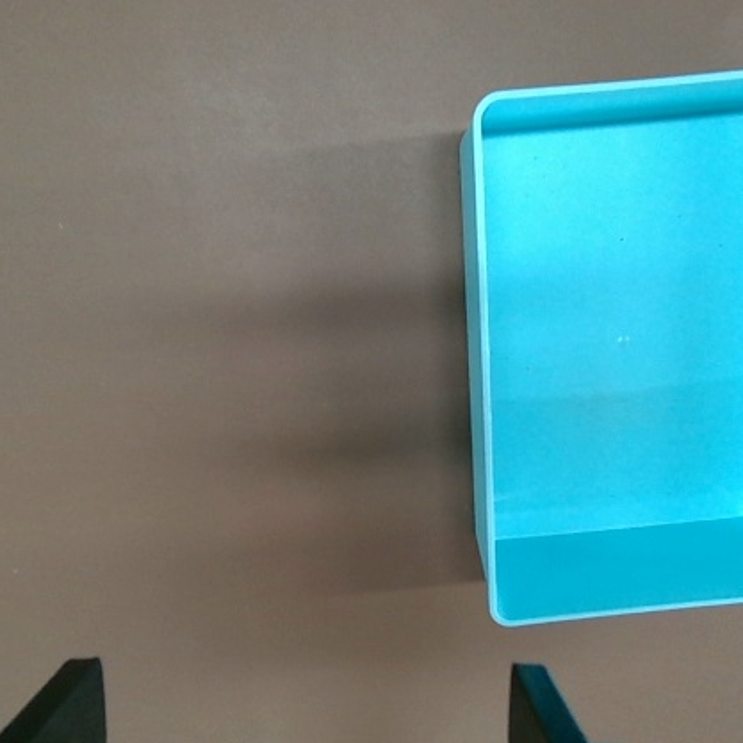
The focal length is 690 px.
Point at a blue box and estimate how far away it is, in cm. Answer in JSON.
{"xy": [688, 241], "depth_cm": 47.6}
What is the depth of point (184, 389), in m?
0.50
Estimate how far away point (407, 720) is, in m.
0.59
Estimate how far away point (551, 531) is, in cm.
54.3
